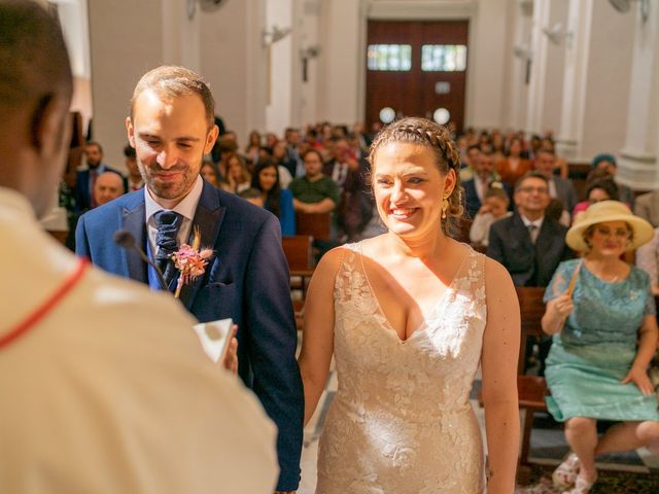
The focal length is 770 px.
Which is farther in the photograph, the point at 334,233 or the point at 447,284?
the point at 334,233

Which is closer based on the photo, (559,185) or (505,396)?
(505,396)

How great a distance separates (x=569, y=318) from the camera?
4.11 m

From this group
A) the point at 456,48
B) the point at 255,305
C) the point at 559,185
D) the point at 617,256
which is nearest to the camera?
the point at 255,305

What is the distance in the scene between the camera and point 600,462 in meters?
4.33

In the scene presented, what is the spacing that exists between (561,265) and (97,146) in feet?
15.1

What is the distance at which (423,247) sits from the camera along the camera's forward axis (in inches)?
88.4

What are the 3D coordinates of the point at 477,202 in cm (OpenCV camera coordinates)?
(150, -45, 781)

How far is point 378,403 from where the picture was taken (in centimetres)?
215

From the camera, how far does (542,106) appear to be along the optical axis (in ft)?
62.1

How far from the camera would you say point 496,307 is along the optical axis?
7.07ft

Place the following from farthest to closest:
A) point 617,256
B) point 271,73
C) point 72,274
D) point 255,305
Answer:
point 271,73, point 617,256, point 255,305, point 72,274

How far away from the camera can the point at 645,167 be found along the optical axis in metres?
8.69

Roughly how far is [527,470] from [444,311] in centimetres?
235

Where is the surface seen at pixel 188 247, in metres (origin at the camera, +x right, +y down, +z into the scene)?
(-0.33, 0.00, 1.81)

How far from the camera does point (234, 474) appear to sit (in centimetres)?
86

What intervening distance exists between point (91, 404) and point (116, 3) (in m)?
7.64

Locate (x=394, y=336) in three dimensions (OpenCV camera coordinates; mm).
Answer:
(180, 246, 2125)

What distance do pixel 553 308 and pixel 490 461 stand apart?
72.8 inches

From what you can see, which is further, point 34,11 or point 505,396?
point 505,396

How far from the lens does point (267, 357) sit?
187 cm

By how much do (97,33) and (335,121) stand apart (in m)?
19.3

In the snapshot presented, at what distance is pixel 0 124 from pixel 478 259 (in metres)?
1.60
